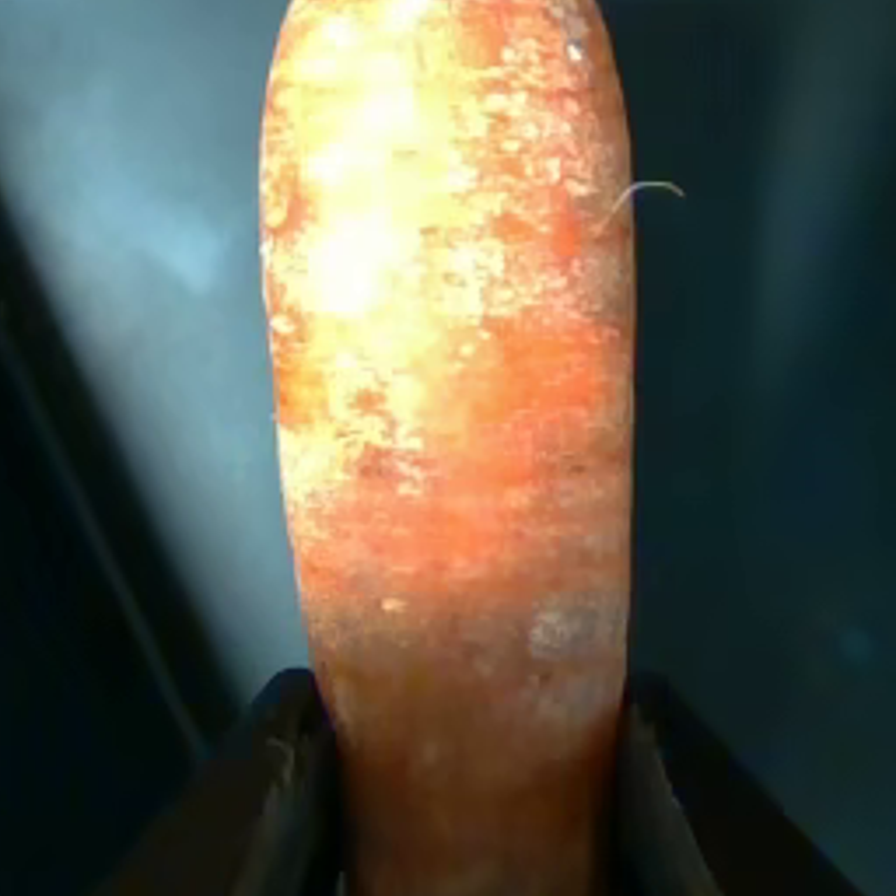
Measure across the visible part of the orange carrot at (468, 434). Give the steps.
Actual size: about 2.5 cm
Edges: (278, 434), (631, 434)
Size in the image = 631 - 278 = 353 px
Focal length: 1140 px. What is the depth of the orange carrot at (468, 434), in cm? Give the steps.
Depth = focal length * actual size / size in the image = 1140 * 2.5 / 353 = 8.1 cm
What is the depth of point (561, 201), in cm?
7.5
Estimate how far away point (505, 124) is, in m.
0.074
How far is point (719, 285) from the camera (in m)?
0.146
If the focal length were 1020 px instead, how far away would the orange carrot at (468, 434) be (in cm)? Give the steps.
Depth = focal length * actual size / size in the image = 1020 * 2.5 / 353 = 7.2 cm
